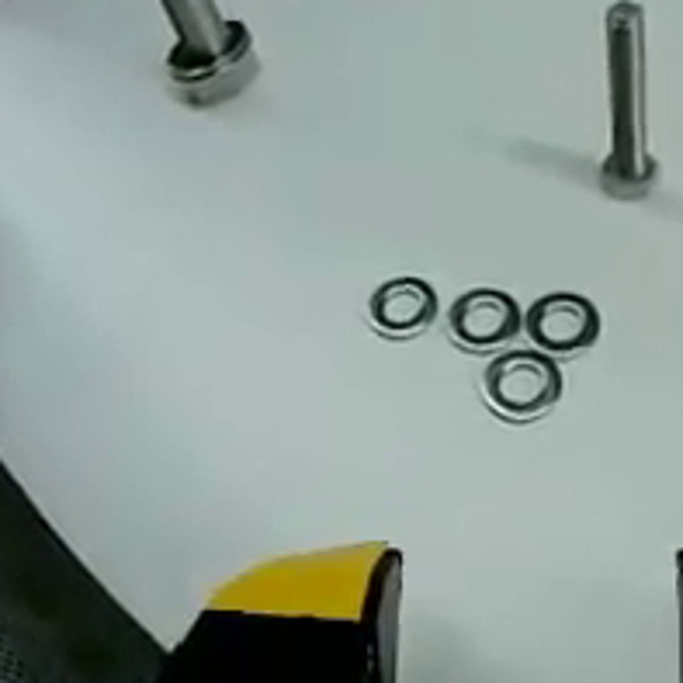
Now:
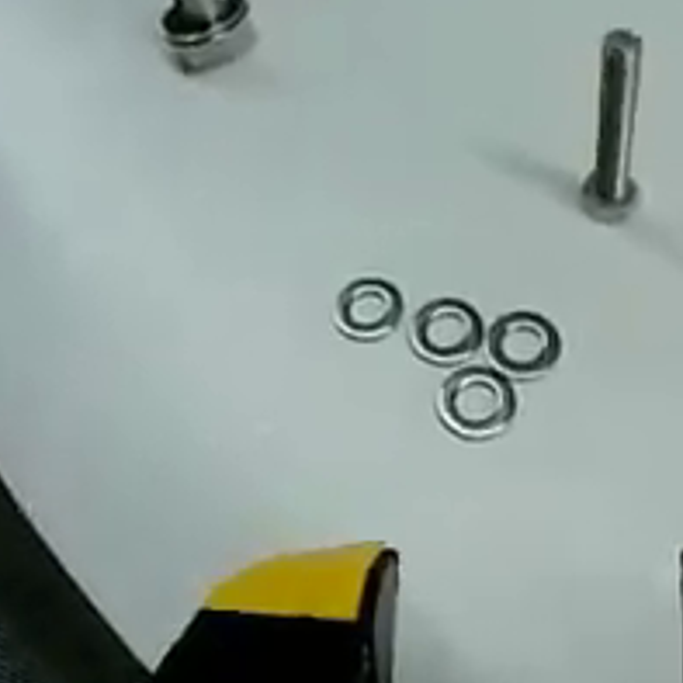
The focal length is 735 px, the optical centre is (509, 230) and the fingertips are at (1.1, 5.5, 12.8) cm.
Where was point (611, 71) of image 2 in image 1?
[617, 43]
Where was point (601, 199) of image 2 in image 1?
[621, 177]
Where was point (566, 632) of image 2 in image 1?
[579, 626]
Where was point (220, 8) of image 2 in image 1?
[223, 41]
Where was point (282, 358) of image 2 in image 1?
[311, 371]
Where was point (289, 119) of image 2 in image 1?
[297, 140]
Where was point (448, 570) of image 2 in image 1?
[468, 564]
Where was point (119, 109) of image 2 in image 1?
[129, 146]
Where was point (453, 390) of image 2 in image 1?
[496, 375]
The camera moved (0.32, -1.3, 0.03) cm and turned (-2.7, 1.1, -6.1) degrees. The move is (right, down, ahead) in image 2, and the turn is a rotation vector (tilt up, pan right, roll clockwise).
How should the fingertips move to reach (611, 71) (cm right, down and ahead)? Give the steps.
Same point in image 1: (617, 43)
Lens distortion: small
Corrected for the turn = (617, 43) rotated by (2.7, -1.1, 6.1) degrees = (625, 18)
Disparity in y = 18 - 71 = -53 px
Pixels from centre = 18 - 230 = -212 px
Depth = (focal length × move down - pixels from centre × move ahead) / disparity = (735 × (-1.3) - (-212) × 0.03) / (-53) = (-955.5 - (-6.36)) / (-53) = -949.14 / (-53) = 17.9 cm
Right of the camera ≈ 2.6 cm
Down from the camera ≈ -4.0 cm
Offset = (right, down, depth) - fingertips = (2.6, -4.0, 17.9) - (1.1, 5.5, 12.8) = (1.5, -9.5, 5.1) cm
Would closing now pinch that exact spot? no
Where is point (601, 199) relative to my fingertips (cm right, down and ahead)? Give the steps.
Same point in image 1: (621, 177)
Lens distortion: small
Corrected for the turn = (621, 177) rotated by (2.7, -1.1, 6.1) degrees = (614, 154)
Disparity in y = 154 - 199 = -45 px
Pixels from centre = 154 - 230 = -76 px
Depth = (focal length × move down - pixels from centre × move ahead) / disparity = (735 × (-1.3) - (-76) × 0.03) / (-45) = (-955.5 - (-2.28)) / (-45) = -953.22 / (-45) = 21.2 cm
Right of the camera = (x - centre x) × depth / focal length = (601 - 509) × 21.2 / 735 = 2.7 cm
Down from the camera = (y - centre y) × depth / focal length = (199 - 230) × 21.2 / 735 = -0.9 cm
Offset = (right, down, depth) - fingertips = (2.7, -0.9, 21.2) - (1.1, 5.5, 12.8) = (1.6, -6.4, 8.4) cm
Would closing now pinch that exact spot? no
